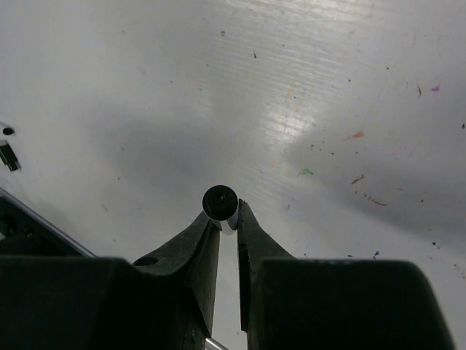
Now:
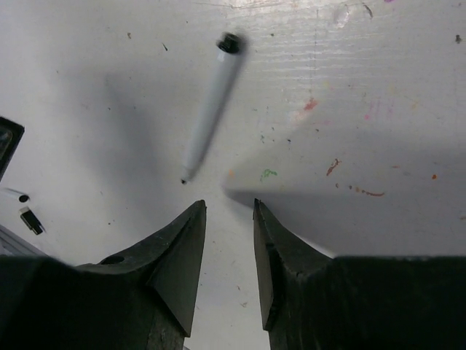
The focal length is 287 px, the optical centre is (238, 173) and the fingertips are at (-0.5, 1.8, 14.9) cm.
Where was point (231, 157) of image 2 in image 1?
[279, 152]
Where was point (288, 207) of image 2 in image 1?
[313, 199]
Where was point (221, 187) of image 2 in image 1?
[259, 172]
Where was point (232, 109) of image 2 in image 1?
[296, 119]
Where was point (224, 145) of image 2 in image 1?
[277, 142]
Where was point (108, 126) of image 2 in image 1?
[161, 95]
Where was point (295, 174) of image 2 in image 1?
[328, 178]
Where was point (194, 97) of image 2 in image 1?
[265, 100]
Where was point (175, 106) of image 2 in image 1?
[243, 101]
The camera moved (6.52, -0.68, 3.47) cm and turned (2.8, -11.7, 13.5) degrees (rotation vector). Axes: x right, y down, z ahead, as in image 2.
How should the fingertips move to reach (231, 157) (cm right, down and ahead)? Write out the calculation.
Same point in image 1: (279, 152)
Lens distortion: small
With the camera's turn undone = (279, 152) rotated by (-2.8, 11.7, -13.5) degrees = (336, 149)
Disparity in x = 336 - 231 = 105 px
Pixels from centre = 336 - 238 = 98 px
Depth = (focal length × move right - pixels from centre × move ahead) / disparity = (287 × 6.52 - 98 × 3.47) / 105 = (1871.24 - 340.06) / 105 = 1531.18 / 105 = 14.6 cm
Right of the camera = (x - centre x) × depth / focal length = (231 - 238) × 14.6 / 287 = -0.4 cm
Down from the camera = (y - centre y) × depth / focal length = (157 - 173) × 14.6 / 287 = -0.8 cm
Offset = (right, down, depth) - fingertips = (-0.4, -0.8, 14.6) - (-0.5, 1.8, 14.9) = (0.1, -2.6, -0.3) cm
Would closing now pinch that exact spot? no
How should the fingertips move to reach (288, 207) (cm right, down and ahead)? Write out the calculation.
Same point in image 1: (313, 199)
Lens distortion: small
With the camera's turn undone = (313, 199) rotated by (-2.8, 11.7, -13.5) degrees = (386, 189)
Disparity in x = 386 - 288 = 98 px
Pixels from centre = 386 - 238 = 148 px
Depth = (focal length × move right - pixels from centre × move ahead) / disparity = (287 × 6.52 - 148 × 3.47) / 98 = (1871.24 - 513.56) / 98 = 1357.68 / 98 = 13.9 cm
Right of the camera = (x - centre x) × depth / focal length = (288 - 238) × 13.9 / 287 = 2.4 cm
Down from the camera = (y - centre y) × depth / focal length = (207 - 173) × 13.9 / 287 = 1.6 cm
Offset = (right, down, depth) - fingertips = (2.4, 1.6, 13.9) - (-0.5, 1.8, 14.9) = (2.9, -0.2, -1.0) cm
Would closing now pinch that exact spot? maybe
